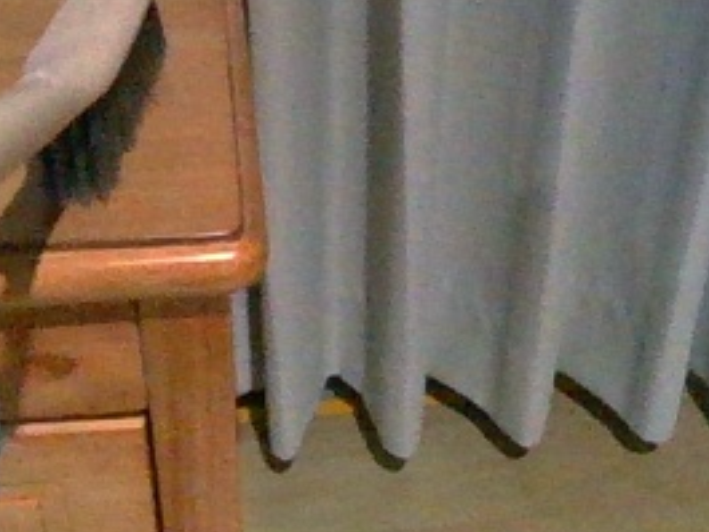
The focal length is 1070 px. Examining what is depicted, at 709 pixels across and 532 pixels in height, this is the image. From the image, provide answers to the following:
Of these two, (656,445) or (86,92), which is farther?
(656,445)

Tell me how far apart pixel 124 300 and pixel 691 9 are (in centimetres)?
54.3

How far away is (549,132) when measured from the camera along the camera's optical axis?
828 millimetres

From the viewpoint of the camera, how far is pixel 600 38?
2.577 ft

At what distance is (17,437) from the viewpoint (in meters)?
0.46

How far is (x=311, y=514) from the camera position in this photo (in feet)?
3.10

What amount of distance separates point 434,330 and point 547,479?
164 millimetres

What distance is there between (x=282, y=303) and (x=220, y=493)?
1.228 ft

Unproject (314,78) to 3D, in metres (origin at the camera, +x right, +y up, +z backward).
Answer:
(-0.030, 0.139, -0.780)

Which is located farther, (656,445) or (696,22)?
(656,445)

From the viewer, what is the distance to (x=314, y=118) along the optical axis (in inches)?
31.41

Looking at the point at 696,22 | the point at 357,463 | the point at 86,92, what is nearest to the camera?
the point at 86,92

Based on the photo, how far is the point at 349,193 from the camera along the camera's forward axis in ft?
2.77

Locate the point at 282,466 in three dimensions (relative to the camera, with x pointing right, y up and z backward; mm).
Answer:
(-66, -181, -987)

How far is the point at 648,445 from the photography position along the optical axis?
1000mm

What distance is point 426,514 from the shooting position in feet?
3.08

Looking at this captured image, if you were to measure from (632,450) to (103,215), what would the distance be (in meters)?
0.69

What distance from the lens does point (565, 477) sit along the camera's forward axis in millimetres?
967

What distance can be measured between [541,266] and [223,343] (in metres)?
0.49

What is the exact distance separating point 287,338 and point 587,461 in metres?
0.31

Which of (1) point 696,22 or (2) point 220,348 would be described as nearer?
(2) point 220,348

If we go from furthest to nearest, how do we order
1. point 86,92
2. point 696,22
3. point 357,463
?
point 357,463, point 696,22, point 86,92

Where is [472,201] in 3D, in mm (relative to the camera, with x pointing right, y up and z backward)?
(98, 55, -895)
